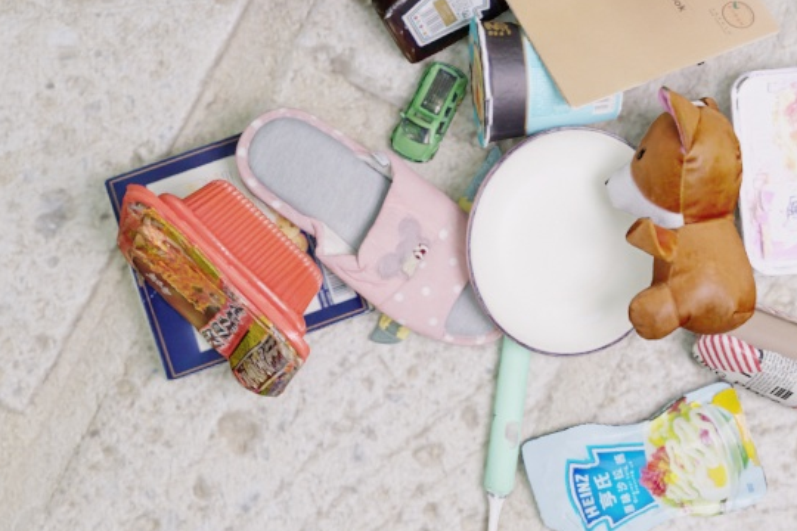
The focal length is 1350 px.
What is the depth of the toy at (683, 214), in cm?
110.2
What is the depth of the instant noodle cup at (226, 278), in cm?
106.0
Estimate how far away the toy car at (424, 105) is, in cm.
117.2
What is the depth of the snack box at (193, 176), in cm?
115.1
